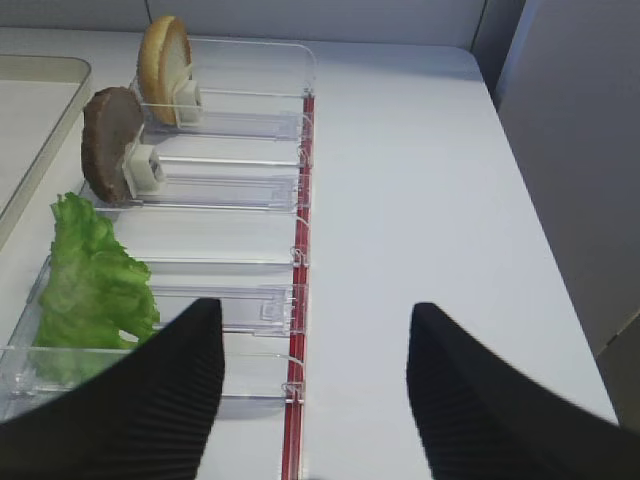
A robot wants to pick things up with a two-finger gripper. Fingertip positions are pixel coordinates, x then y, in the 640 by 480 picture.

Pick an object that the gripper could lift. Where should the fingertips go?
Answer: [[69, 130], [147, 138]]

